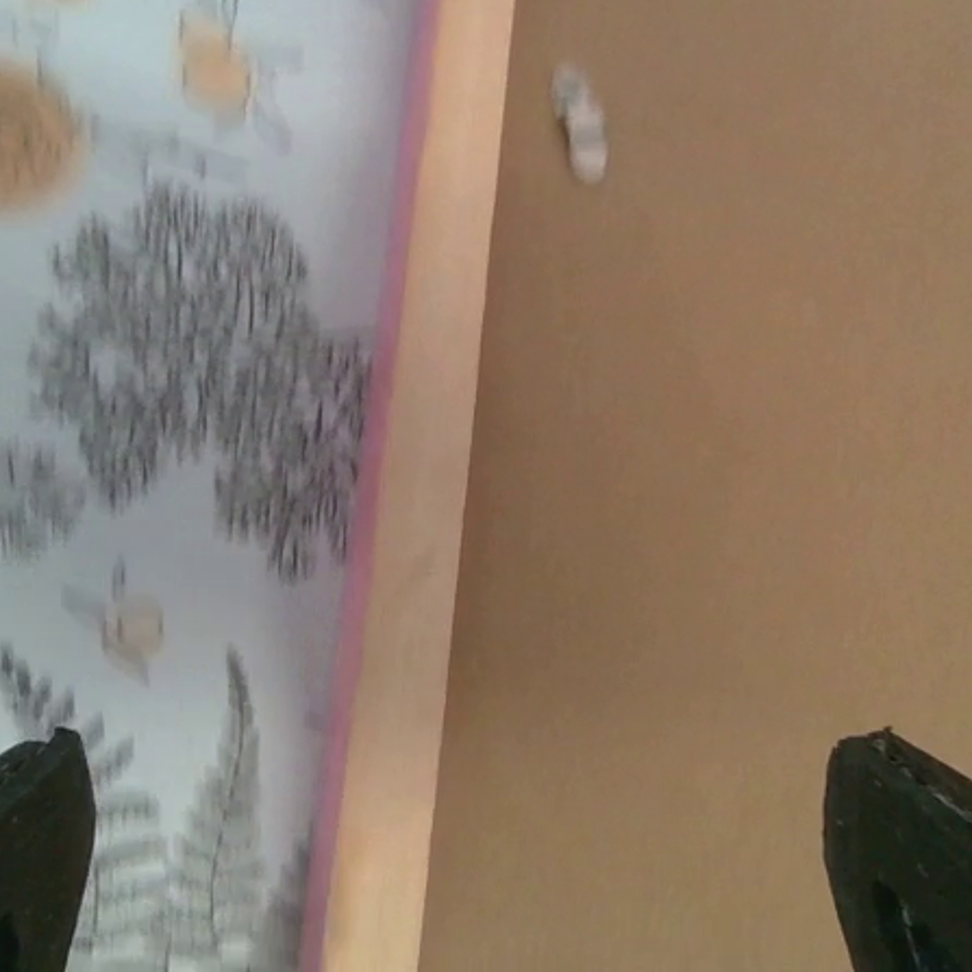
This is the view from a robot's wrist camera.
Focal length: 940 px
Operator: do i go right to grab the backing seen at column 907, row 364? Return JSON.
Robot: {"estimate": true}
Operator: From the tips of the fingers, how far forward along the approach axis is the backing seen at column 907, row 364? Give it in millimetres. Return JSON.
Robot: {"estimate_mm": 132}
